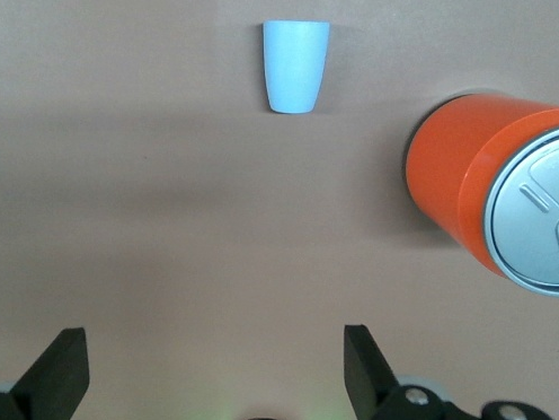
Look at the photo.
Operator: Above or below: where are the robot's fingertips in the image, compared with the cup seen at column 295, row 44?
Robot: Below
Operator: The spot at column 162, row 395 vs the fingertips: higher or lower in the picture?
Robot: Lower
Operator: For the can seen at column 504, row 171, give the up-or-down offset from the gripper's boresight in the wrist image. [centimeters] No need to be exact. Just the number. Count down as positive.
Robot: -4
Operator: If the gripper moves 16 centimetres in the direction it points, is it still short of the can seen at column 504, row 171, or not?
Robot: Yes
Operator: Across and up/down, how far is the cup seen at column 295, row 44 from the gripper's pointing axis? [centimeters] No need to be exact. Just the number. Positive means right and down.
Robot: [7, -16]
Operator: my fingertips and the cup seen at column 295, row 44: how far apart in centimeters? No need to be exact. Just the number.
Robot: 39
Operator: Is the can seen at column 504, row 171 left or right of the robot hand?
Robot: right
